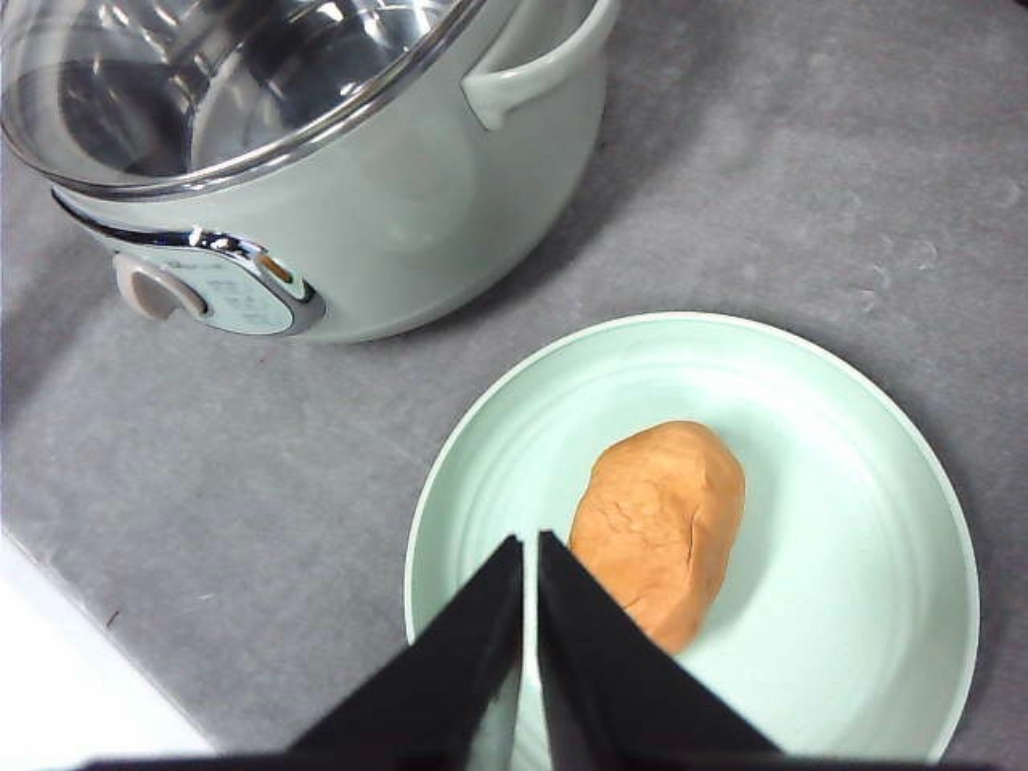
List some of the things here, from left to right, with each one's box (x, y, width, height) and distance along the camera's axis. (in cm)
electric cooking pot: [2, 0, 616, 341], 24.6 cm
light green plate: [405, 313, 573, 447], 25.8 cm
brown bread roll: [570, 421, 175, 233], 23.6 cm

